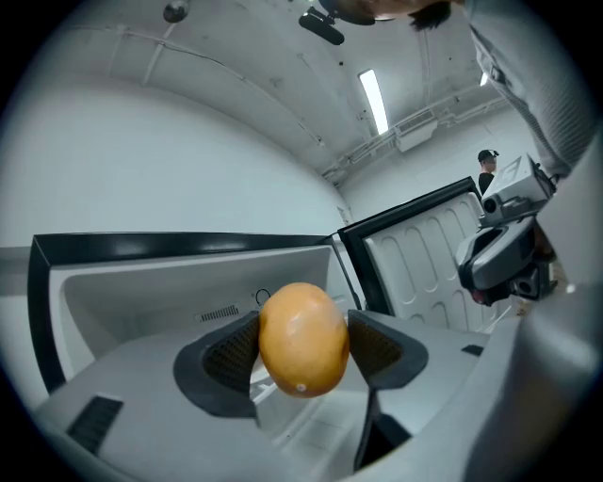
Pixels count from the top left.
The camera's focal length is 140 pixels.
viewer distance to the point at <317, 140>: 6.1 ft
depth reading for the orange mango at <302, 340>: 0.3 ft
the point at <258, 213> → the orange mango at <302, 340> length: 3.5 ft
